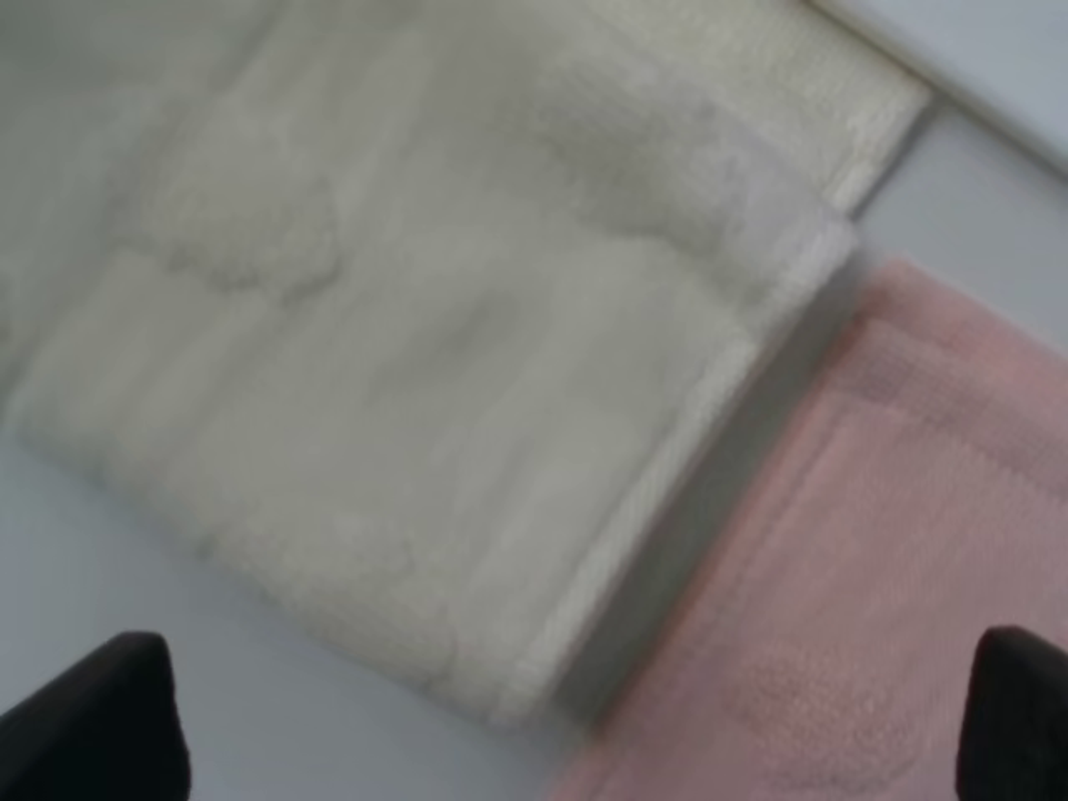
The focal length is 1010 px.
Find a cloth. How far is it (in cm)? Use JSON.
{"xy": [439, 291], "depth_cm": 19.2}
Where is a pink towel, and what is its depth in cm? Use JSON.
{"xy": [898, 529], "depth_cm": 19.8}
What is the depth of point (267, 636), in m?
0.200
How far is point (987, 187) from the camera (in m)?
0.197
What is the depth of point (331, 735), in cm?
20.1
